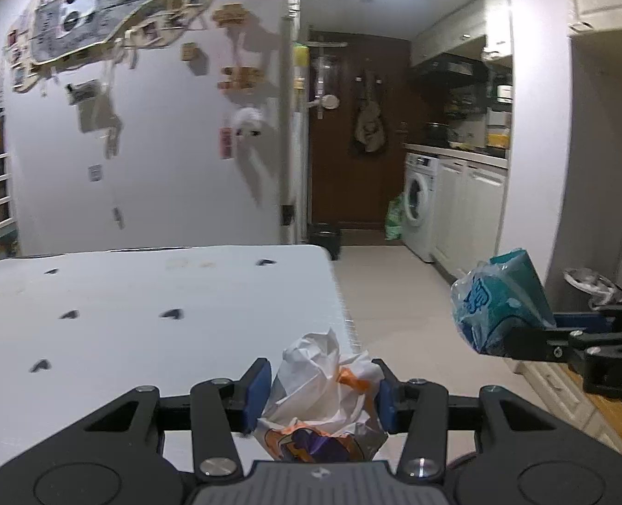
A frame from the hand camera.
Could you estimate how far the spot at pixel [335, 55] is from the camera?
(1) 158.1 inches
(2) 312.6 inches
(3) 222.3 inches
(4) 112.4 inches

4

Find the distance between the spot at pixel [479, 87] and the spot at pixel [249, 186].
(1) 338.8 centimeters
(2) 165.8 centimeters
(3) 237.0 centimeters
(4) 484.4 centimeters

3

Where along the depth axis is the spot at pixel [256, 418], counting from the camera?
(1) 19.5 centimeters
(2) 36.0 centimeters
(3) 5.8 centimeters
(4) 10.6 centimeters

4

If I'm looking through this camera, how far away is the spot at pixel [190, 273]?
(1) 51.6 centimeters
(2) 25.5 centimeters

1

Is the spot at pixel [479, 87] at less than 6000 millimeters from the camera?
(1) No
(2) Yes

2

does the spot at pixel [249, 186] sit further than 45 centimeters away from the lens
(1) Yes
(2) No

1

